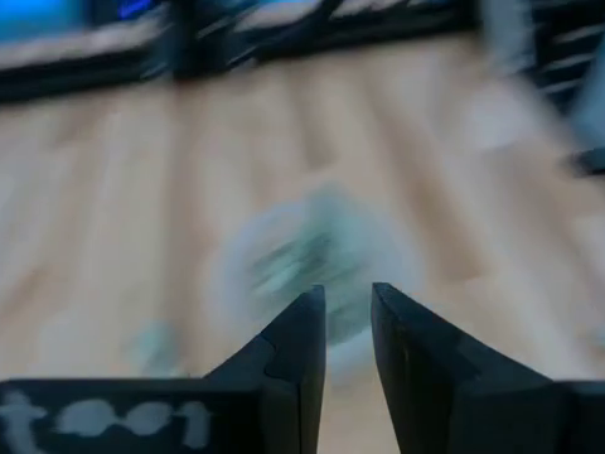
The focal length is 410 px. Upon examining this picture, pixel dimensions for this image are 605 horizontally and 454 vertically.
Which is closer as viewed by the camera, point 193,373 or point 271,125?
point 193,373

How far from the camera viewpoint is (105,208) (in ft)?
1.30

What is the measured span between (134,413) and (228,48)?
1.820 ft

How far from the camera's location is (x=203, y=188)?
0.40 m

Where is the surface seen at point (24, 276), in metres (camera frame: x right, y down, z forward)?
(-0.237, 0.043, 0.351)

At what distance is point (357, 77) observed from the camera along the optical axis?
50.6cm

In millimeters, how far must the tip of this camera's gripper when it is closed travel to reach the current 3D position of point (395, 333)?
29

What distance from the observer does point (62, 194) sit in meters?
0.42

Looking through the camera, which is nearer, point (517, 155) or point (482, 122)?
point (517, 155)

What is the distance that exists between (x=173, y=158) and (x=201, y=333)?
8.35 inches

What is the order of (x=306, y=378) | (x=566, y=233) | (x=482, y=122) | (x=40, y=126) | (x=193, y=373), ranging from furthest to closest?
(x=40, y=126) → (x=482, y=122) → (x=566, y=233) → (x=193, y=373) → (x=306, y=378)

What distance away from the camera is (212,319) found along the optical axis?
30.8 cm

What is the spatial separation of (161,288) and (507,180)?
318 mm

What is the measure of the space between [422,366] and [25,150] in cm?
53.4

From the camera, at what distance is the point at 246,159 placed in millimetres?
425

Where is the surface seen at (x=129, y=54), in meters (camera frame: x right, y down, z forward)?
(-0.236, -0.234, 0.562)

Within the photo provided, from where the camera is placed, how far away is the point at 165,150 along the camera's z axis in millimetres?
446

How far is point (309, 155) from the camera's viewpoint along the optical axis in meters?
0.42

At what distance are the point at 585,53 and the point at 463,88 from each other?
235mm

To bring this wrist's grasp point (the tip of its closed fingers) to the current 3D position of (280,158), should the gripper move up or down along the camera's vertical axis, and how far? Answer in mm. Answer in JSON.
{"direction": "up", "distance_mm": 90}

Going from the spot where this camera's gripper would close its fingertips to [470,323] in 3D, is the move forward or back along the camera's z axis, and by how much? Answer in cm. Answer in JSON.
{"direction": "forward", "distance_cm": 17.7}

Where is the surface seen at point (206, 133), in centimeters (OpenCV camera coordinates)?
(-10.7, -10.5, 46.0)

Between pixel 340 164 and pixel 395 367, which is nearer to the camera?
pixel 395 367

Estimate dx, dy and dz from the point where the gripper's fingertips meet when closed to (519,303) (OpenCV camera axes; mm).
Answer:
(146, 35, 183)

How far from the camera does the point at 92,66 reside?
1.811ft

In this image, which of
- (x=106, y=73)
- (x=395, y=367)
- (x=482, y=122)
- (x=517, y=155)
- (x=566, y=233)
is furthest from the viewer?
(x=106, y=73)

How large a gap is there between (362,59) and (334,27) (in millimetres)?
62
